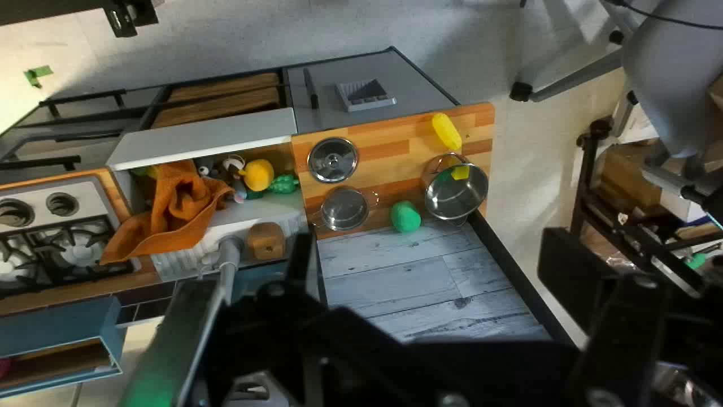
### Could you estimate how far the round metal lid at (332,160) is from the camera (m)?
0.782

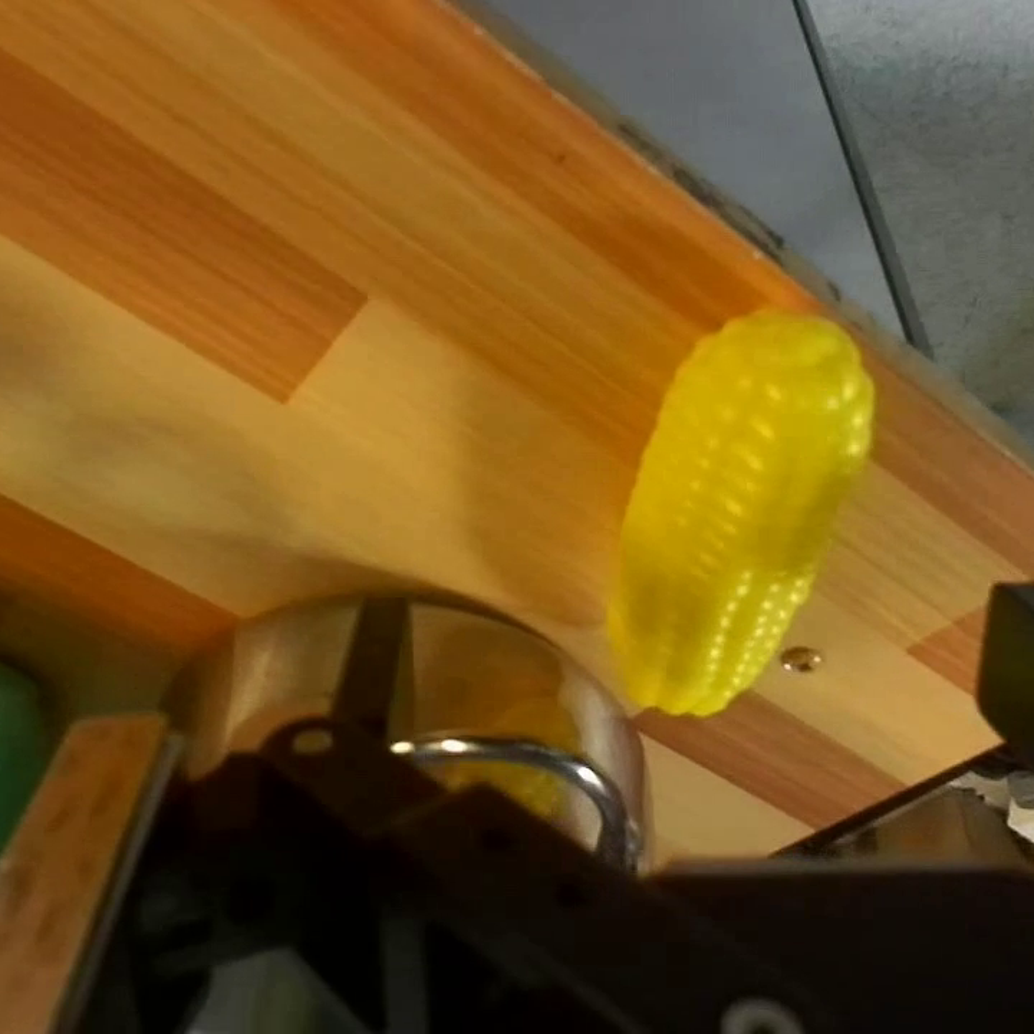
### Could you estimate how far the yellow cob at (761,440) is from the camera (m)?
0.148

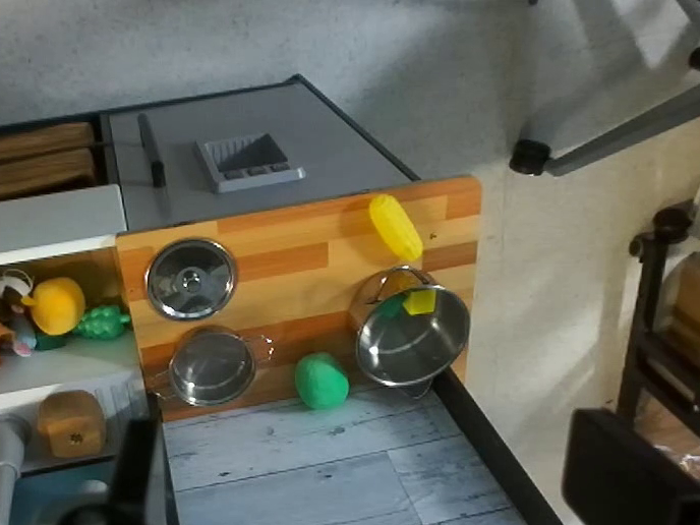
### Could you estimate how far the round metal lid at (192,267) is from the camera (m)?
0.778

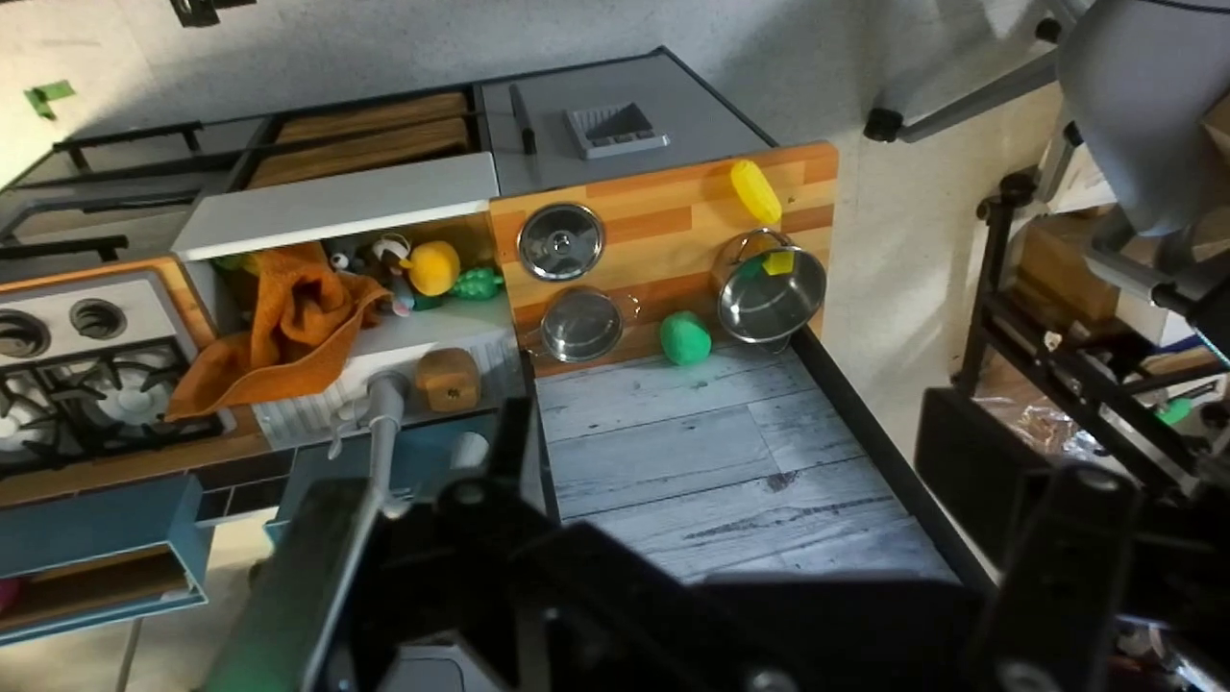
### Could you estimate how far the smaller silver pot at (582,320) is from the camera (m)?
0.827

